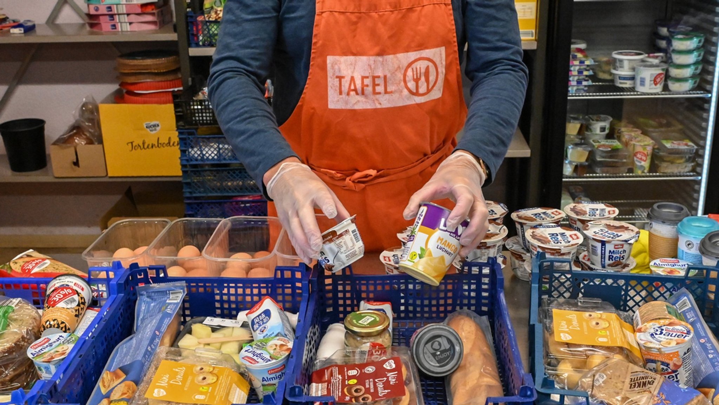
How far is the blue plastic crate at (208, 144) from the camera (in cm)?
307.0
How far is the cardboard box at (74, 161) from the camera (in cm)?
341.0
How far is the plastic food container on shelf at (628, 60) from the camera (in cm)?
315.0
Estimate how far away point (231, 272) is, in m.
1.503
